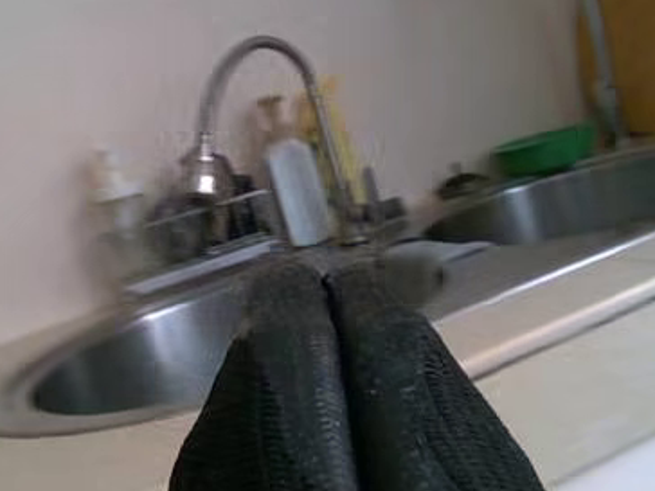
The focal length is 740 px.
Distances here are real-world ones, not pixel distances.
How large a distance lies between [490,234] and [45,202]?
0.532m

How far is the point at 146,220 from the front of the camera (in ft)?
2.719

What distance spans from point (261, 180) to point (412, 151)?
0.739ft

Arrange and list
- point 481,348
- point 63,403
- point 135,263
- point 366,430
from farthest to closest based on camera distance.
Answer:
point 135,263, point 63,403, point 481,348, point 366,430

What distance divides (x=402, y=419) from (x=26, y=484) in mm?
359

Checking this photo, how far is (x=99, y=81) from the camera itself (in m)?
0.847

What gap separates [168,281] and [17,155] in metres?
0.228

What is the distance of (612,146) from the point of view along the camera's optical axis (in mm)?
1017

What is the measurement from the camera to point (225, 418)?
67 mm

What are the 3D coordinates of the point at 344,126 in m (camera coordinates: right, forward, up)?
(0.020, 0.939, 0.152)

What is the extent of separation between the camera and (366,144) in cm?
97.2

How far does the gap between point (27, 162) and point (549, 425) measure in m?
0.659

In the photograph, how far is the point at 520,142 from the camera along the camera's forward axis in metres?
1.001

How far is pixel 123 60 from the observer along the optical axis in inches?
33.65

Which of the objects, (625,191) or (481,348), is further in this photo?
(625,191)

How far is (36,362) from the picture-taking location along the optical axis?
2.202 ft

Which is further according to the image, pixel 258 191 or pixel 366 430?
pixel 258 191

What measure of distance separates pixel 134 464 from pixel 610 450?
250 millimetres

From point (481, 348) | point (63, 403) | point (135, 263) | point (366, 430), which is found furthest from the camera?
point (135, 263)

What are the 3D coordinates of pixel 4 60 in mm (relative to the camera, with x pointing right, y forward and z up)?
(-371, 811, 213)

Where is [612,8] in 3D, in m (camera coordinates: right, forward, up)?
(0.392, 1.030, 0.329)

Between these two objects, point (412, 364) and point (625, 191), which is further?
point (625, 191)

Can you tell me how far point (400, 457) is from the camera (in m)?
0.064
